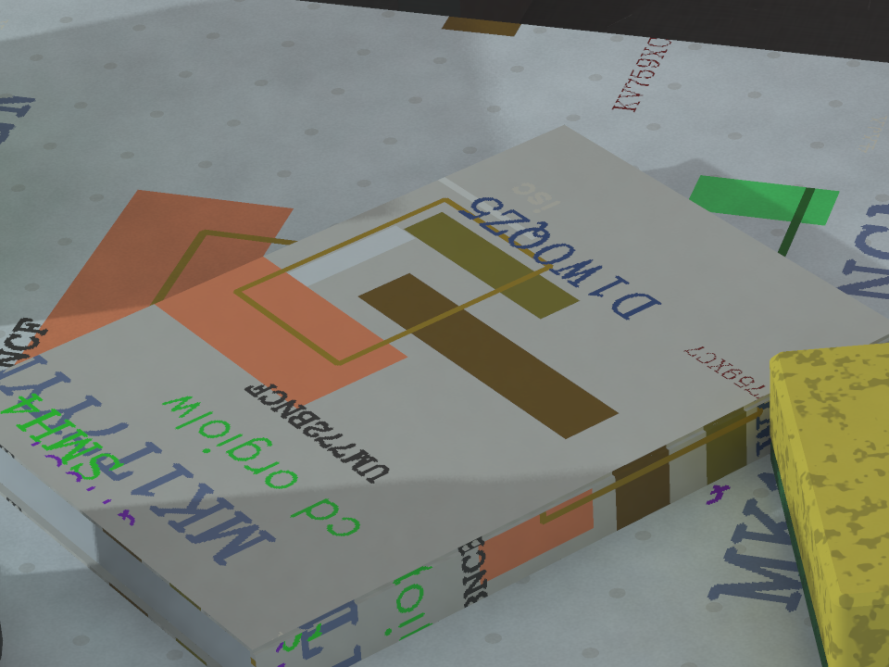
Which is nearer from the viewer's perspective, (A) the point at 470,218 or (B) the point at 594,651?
(B) the point at 594,651

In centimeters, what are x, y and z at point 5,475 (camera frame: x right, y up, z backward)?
(-10.4, -3.4, -93.1)

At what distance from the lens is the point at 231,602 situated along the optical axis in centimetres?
86.5

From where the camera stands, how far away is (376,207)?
3.285 ft

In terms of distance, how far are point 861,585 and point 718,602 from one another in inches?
2.17

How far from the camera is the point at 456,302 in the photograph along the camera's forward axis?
37.88 inches

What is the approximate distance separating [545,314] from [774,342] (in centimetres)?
5.7

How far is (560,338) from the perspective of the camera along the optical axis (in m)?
0.946

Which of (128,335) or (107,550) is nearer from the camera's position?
(107,550)

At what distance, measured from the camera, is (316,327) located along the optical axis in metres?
0.956

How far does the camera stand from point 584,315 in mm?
954

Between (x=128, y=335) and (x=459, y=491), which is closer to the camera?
(x=459, y=491)

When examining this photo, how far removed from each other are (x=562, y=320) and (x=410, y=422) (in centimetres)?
5.5

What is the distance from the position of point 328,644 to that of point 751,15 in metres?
1.573

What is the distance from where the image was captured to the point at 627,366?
0.935m

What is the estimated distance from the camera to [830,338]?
0.940 m

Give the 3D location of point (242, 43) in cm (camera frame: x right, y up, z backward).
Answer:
(-5.7, 8.2, -111.1)

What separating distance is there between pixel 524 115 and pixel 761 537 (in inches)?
8.02

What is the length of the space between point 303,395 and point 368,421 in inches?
0.78

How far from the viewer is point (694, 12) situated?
94.73 inches

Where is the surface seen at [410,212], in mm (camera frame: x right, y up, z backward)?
(-9, 31, -998)
